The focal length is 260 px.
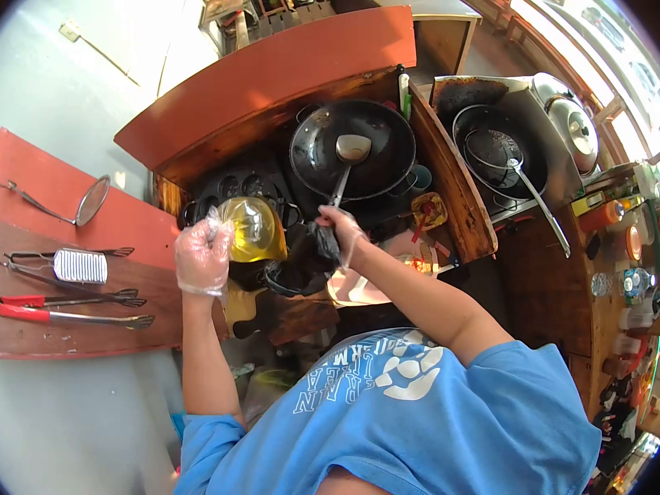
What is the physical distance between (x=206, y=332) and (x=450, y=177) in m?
0.623

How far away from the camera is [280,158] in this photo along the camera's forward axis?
714 mm

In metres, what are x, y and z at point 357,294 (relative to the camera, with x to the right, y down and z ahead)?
(0.082, 0.138, 0.734)

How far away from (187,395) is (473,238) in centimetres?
68.7

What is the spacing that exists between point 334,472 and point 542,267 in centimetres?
157.3

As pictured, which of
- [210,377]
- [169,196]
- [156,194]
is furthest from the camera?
[169,196]

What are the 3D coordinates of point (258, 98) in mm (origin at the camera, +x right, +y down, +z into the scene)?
(-191, -413, 596)

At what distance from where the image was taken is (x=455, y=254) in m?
0.701

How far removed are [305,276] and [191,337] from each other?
247mm

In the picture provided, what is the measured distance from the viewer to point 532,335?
1306mm

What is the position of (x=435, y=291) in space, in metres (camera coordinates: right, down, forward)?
(0.173, 0.071, 0.385)

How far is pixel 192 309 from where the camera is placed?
0.308 metres

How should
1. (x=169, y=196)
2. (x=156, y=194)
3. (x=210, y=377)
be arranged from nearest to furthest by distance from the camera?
(x=210, y=377) < (x=156, y=194) < (x=169, y=196)

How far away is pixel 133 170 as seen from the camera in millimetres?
626

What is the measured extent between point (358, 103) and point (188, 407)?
0.817 m

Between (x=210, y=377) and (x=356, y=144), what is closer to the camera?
(x=210, y=377)

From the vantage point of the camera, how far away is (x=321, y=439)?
203mm

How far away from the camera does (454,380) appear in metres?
0.223

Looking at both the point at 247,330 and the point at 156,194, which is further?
the point at 247,330

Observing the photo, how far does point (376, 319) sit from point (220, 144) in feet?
2.186

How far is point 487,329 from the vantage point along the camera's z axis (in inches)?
11.92

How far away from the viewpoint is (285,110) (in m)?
0.646
